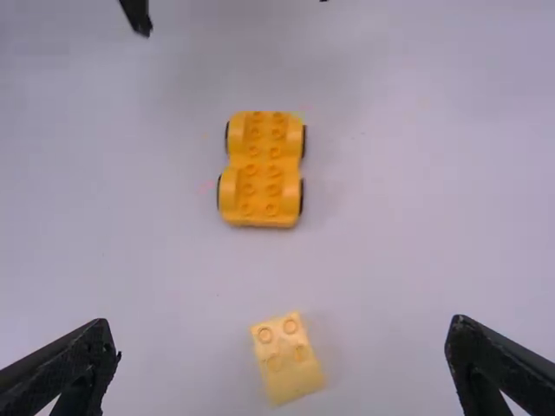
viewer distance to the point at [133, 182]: 0.266 meters
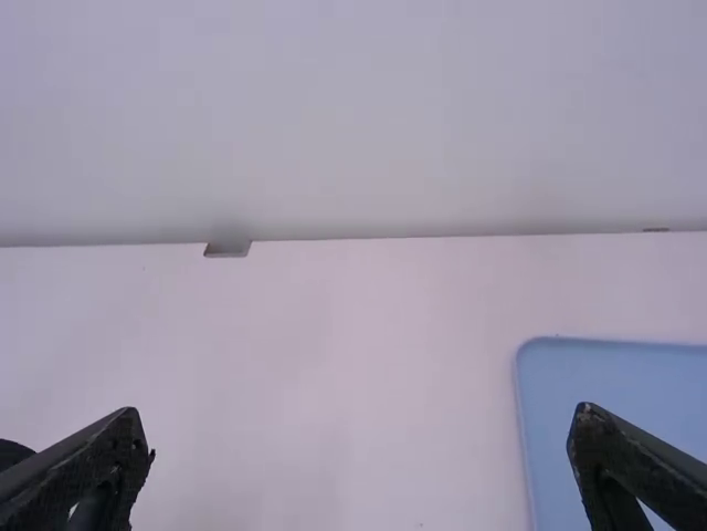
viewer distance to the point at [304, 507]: 0.365 meters
